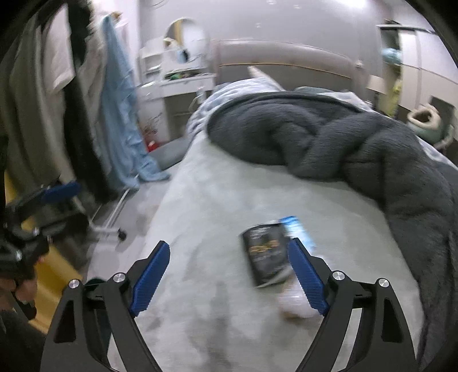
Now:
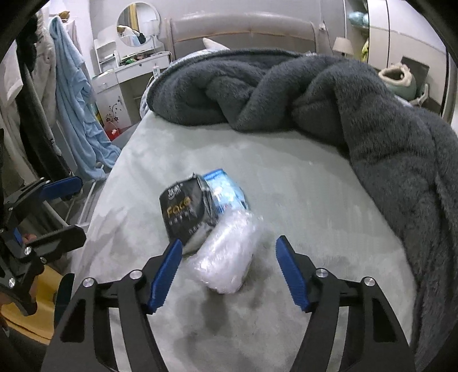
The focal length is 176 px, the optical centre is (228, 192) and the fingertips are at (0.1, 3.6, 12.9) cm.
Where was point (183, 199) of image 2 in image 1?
[267, 241]
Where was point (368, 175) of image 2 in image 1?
[399, 229]
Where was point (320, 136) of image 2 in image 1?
[364, 190]
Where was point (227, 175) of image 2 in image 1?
[299, 222]
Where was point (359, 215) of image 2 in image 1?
[390, 262]
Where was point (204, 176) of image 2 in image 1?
[280, 221]
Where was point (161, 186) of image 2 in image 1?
[233, 221]
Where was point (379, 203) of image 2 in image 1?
[405, 252]
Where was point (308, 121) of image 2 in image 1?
[358, 177]
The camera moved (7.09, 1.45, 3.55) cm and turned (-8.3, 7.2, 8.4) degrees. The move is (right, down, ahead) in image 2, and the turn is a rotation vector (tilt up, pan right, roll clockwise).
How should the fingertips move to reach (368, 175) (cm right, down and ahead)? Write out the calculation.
Same point in image 1: (399, 229)
Lens distortion: too large to triangulate
Estimated depth ≈ 18.7 cm
Right of the camera ≈ 19.5 cm
Down from the camera ≈ -2.4 cm
Offset = (right, down, depth) - fingertips = (19.5, -2.4, 18.7) - (0.1, 3.6, 12.9) = (19.4, -6.0, 5.8) cm
Between the fingers? no
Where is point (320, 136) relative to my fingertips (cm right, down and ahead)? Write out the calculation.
Same point in image 1: (364, 190)
Lens distortion: too large to triangulate
Estimated depth ≈ 27.3 cm
Right of the camera ≈ 16.4 cm
Down from the camera ≈ -10.0 cm
Offset = (right, down, depth) - fingertips = (16.4, -10.0, 27.3) - (0.1, 3.6, 12.9) = (16.3, -13.6, 14.4) cm
Between the fingers? no
